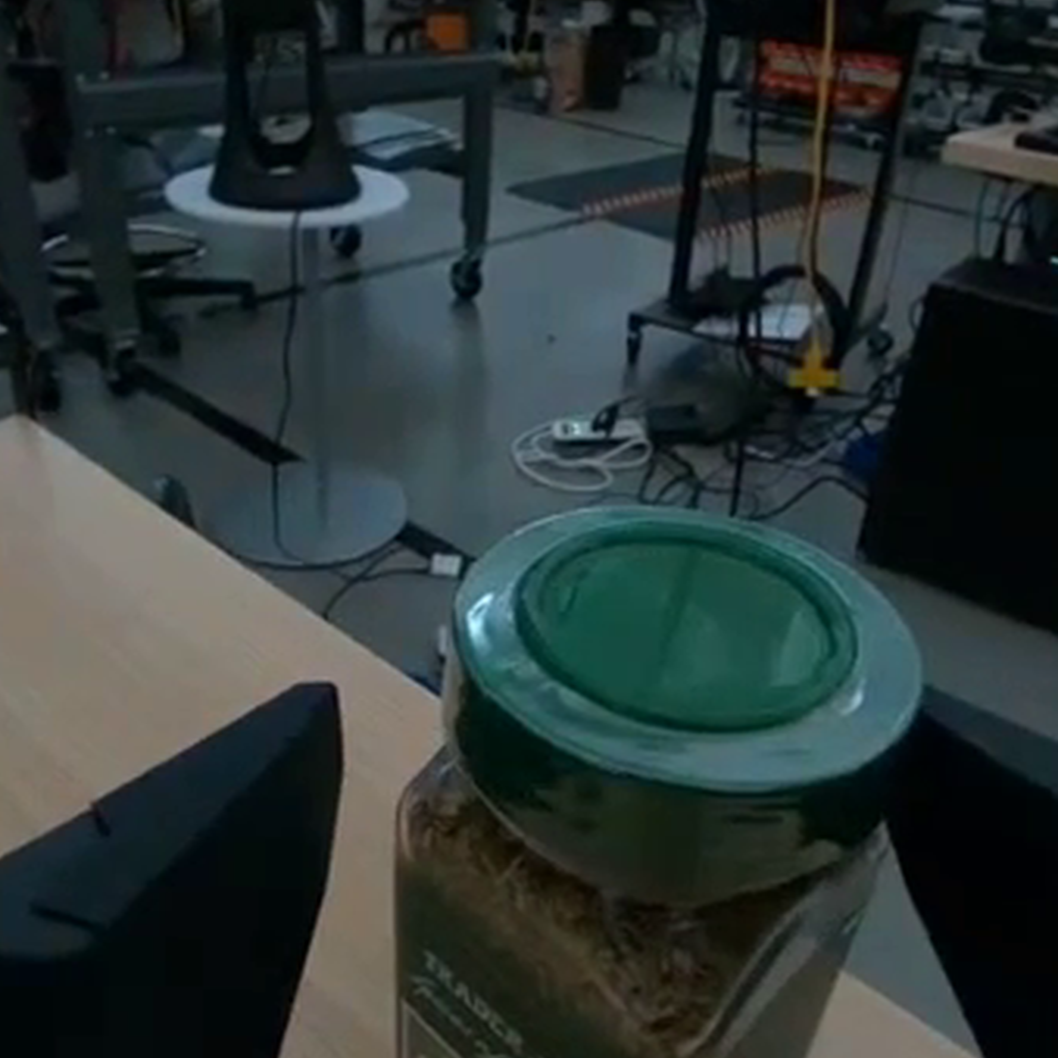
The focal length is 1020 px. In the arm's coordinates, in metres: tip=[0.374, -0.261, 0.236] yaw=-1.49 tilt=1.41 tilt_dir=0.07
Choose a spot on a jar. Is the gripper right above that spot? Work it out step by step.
Jar: at (660, 803)
Where the gripper would land: (610, 727)
Gap right in the image ≈ 0.000 m
Gap up in the image ≈ -0.026 m
Image right, in the arm's axes = (cos(yaw), sin(yaw)) = (cos(-1.49), sin(-1.49)) = (0.081, -0.997)
Image up, in the arm's axes = (-sin(yaw), cos(yaw)) = (0.997, 0.081)
Move = gap right * image right + gap up * image up = 0.000 * (0.081, -0.997) + (-0.026) * (0.997, 0.081) = (-0.026, -0.002) m
New position = tip + move = (0.374, -0.261) + (-0.026, -0.002) = (0.348, -0.263) m
Distance to move = sqrt((-0.026)^2 + (-0.002)^2) = 0.026 m
Lined up (within 0.02 m)? 0.026 >= 0.02, so no
